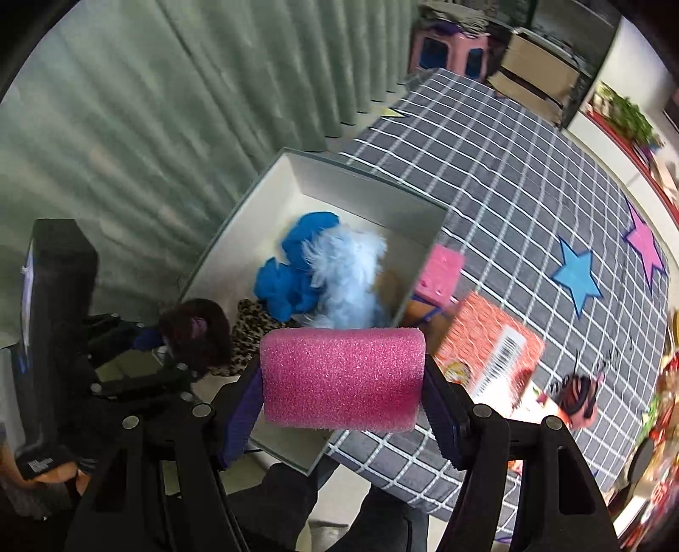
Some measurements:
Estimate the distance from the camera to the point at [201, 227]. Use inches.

About 33.4 in from the camera.

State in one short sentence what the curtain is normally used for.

It is used to cover a window or screen off a space.

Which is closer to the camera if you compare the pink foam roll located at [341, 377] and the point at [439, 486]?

Looks like the pink foam roll located at [341, 377].

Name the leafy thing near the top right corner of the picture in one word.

Plant

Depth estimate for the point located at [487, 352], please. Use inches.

Close to 6.0 in.

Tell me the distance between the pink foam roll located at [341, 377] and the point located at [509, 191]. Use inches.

I get 16.3 in.

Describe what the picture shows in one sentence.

A gripper holds a pink, sparkly roll above an open box with blue hair accessories in it, beside a grey checked surface with star shapes on it and a green curtain.

